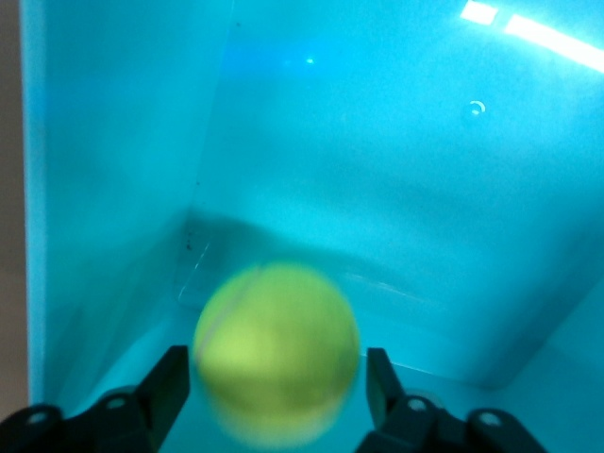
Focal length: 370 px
<question>Given 20 centimetres, is the ball at (276, 350) nearer the camera than that?</question>
<answer>yes</answer>
<question>the surface at (162, 127) vs the surface at (369, 147), which is further away</question>
<answer>the surface at (369, 147)</answer>
<question>Tell me if the surface at (263, 347) is farther away than the surface at (443, 267).</question>
<answer>no</answer>
<question>Estimate how far the surface at (443, 267) lies from the ball at (276, 350) in the physical scene.</question>
<answer>11 centimetres</answer>
<question>Depth check: is the surface at (287, 253) in front of the surface at (201, 437) from the camera's point of view?</question>
<answer>no</answer>
<question>The surface at (551, 394) is how far from the camera?</question>
<answer>20 centimetres</answer>
